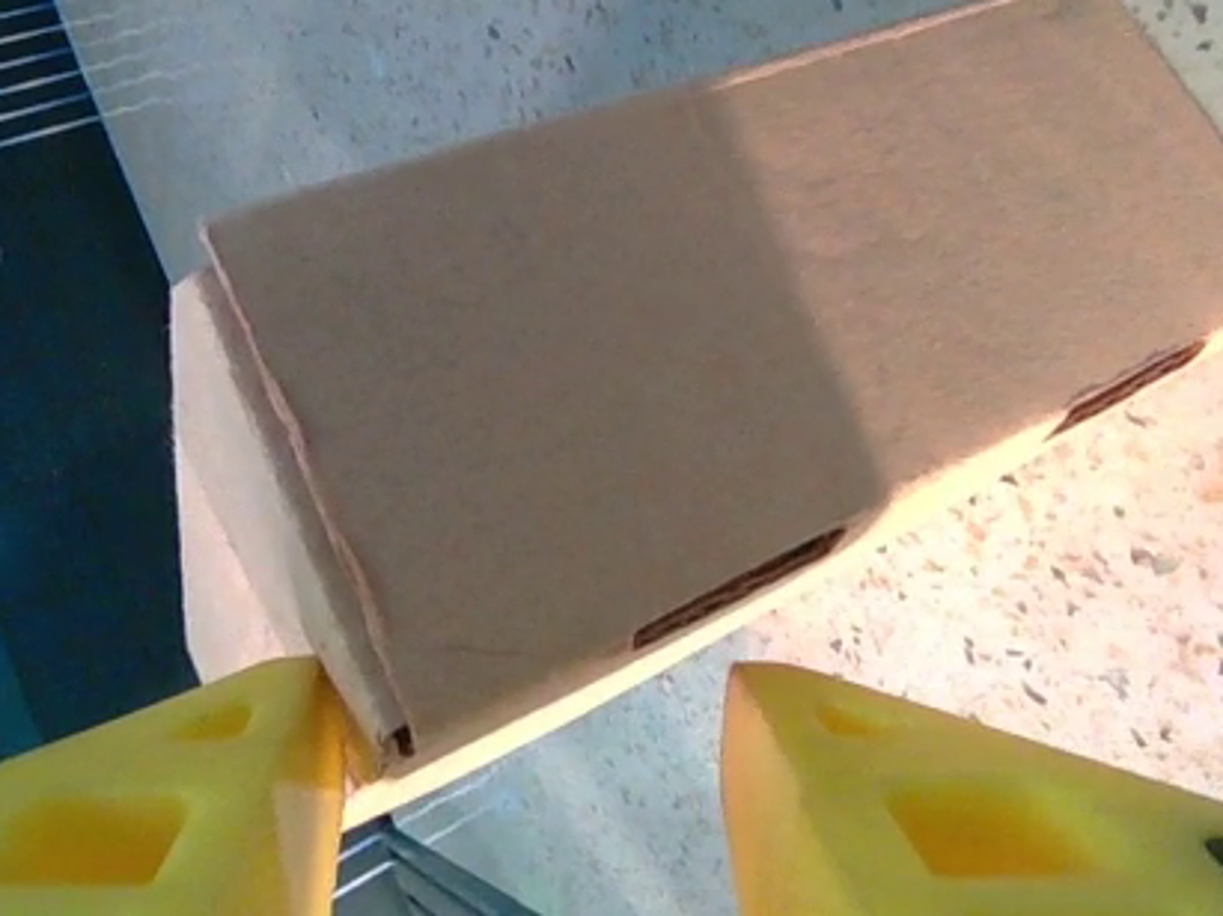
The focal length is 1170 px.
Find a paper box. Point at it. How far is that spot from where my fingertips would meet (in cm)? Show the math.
Where the fingertips would meet: at (536, 723), depth ≈ 9.3 cm
Paper box: at (724, 373), depth ≈ 9.2 cm
Forward = object depth - fingertip depth = 9.2 - 9.3 = -0.1 cm
Right of the fingertips ≈ 1.5 cm
Down from the fingertips ≈ -2.8 cm
Distance = sqrt(forward^2 + right^2 + down^2) = sqrt((-0.1)^2 + 1.5^2 + (-2.8)^2) = 3.2 cm
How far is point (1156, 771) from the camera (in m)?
0.156
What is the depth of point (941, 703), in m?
0.192
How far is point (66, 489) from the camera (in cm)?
74.5
